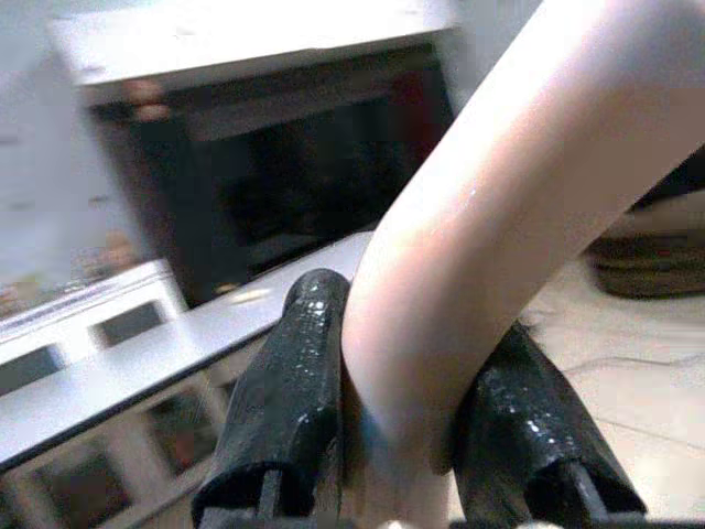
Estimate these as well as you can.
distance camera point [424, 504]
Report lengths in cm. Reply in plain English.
Somewhere near 7.5 cm.
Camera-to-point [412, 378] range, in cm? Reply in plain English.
It's roughly 6.3 cm from the lens.
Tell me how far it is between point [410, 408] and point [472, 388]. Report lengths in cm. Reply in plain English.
I'd say 0.9 cm.
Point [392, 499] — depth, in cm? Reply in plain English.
The depth is 7.1 cm.
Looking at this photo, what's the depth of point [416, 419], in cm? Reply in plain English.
6.5 cm from the camera.
